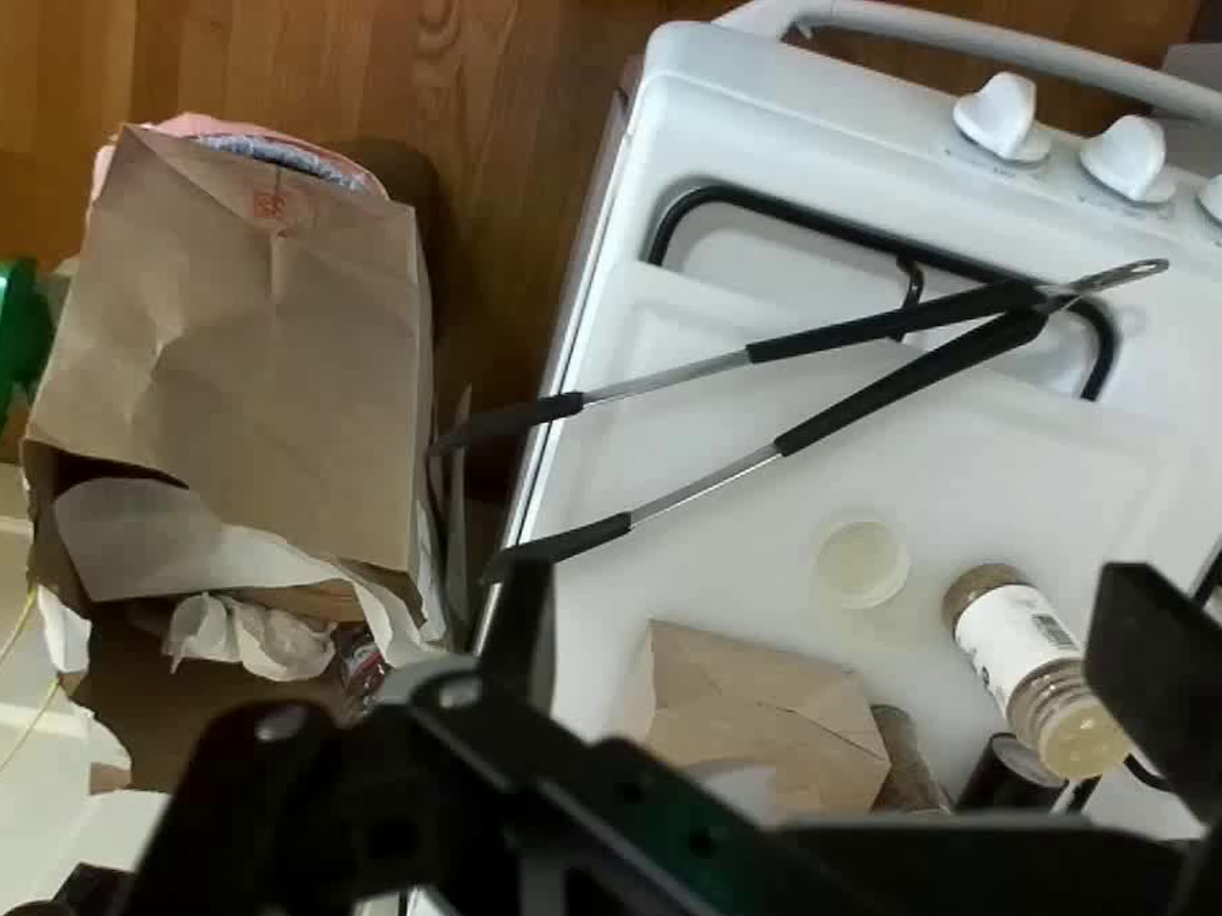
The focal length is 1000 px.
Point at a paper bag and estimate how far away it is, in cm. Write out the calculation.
Pixel: (729, 701)
Edges: (624, 687), (888, 763)
Span in pixels = √((888 − 624)² + (763 − 687)²) = 275 px
True span ≈ 12.0 cm
Distance = focal length × true span / span in pixels = 1000 × 12.0 / 275 = 43.6 cm
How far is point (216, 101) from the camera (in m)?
1.24
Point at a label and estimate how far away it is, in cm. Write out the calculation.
Pixel: (1013, 636)
Edges: (975, 669), (1053, 609)
Span in pixels = √((1053 − 975)² + (669 − 609)²) = 98 px
True span ≈ 4.2 cm
Distance = focal length × true span / span in pixels = 1000 × 4.2 / 98 = 42.9 cm
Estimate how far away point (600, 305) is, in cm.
42.4
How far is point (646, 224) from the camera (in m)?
0.43
